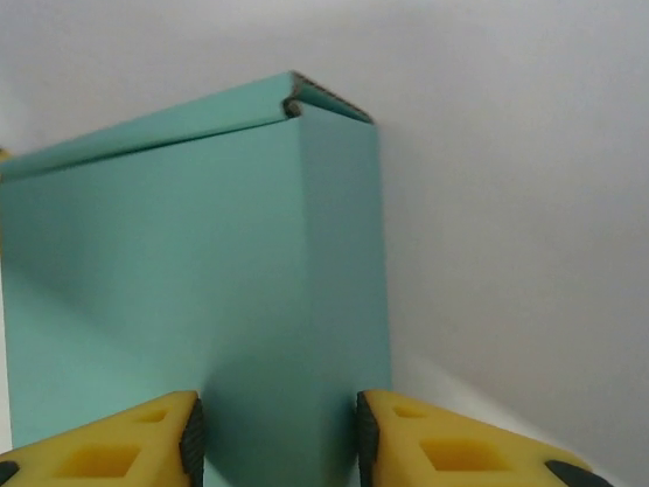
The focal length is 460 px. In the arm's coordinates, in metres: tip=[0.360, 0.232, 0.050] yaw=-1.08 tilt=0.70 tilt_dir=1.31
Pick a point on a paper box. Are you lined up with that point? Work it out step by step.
Paper box: pixel (160, 278)
Going straight down, the gripper lands at: (282, 414)
Gap right in the picture ≈ -0.026 m
Gap up in the picture ≈ 0.028 m
Picture right, in the arm's axes = (cos(yaw), sin(yaw)) = (cos(-1.08), sin(-1.08)) = (0.471, -0.882)
Picture up, in the arm's axes = (-sin(yaw), cos(yaw)) = (0.882, 0.471)
Move = gap right × picture right + gap up × picture up = -0.026 × (0.471, -0.882) + 0.028 × (0.882, 0.471) = (0.012, 0.036) m
Goal = tip + move = (0.360, 0.232) + (0.012, 0.036) = (0.372, 0.268) m
Distance to move = √(0.012² + 0.036²) = 0.038 m
Lined up (within 0.02 m)? 0.038 ≥ 0.02, so no
